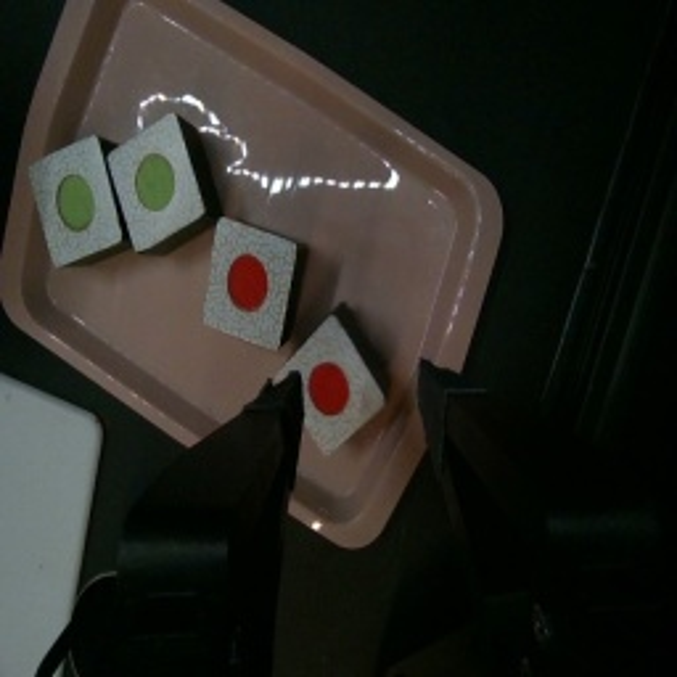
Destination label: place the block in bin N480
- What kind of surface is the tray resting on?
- The tray is resting on a dark, black surface.
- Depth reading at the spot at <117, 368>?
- 20.4 centimeters.
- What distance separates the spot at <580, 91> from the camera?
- 18.2 centimeters.
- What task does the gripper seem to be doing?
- Picking up a block
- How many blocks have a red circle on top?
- Two blocks
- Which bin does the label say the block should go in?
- The block should go in bin N480.
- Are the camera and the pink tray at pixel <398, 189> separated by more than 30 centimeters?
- No.
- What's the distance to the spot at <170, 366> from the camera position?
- 21.0 centimeters.
